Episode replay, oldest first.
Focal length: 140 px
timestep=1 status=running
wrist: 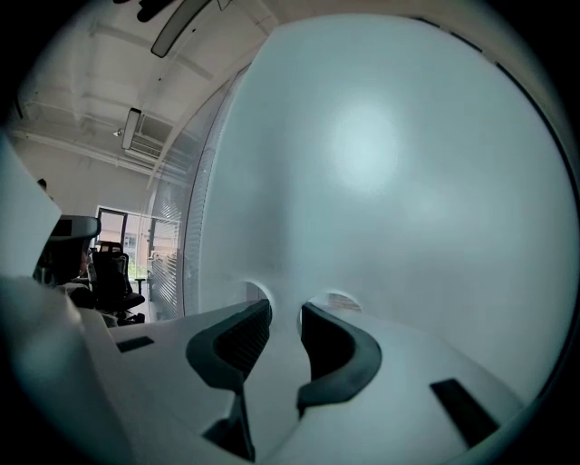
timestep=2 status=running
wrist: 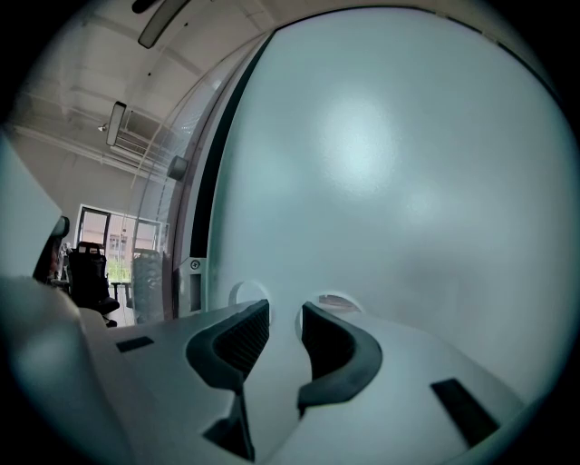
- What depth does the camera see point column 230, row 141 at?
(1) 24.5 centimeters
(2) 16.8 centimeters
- 2
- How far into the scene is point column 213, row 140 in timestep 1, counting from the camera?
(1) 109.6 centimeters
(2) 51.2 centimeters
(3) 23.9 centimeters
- 2
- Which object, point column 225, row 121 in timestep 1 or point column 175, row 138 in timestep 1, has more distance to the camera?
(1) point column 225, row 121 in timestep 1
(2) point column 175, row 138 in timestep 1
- 2
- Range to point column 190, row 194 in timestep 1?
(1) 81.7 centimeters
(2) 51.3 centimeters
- 2
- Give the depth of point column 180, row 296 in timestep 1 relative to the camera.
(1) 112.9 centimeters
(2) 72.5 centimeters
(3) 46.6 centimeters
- 3
